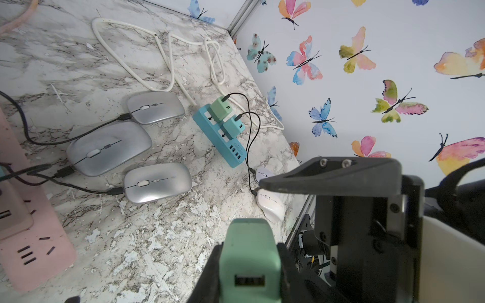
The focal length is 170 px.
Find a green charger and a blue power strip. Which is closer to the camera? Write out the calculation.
Green charger: at (250, 262), depth ~ 6.8 cm
Blue power strip: at (231, 149), depth ~ 42.1 cm
Depths: 6.8 < 42.1
Closer to the camera: green charger
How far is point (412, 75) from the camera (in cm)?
50.6
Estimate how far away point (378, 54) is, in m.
0.534
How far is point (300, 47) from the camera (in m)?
0.647
